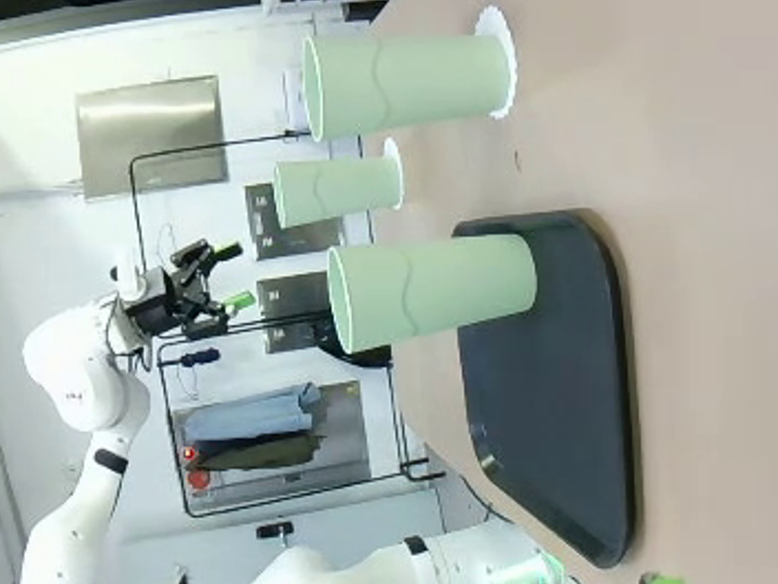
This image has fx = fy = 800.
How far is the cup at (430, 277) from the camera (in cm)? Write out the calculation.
Real size: about 7.0 cm
Edges: (423, 244), (442, 330)
Apparent size = sqrt((442 - 423)^2 + (330 - 244)^2) = 88 px
Depth = focal length * real size / apparent size = 800 * 7.0 / 88 = 63.6 cm
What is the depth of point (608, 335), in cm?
51.7
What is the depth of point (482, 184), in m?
0.73
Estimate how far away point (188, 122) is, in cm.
407.8
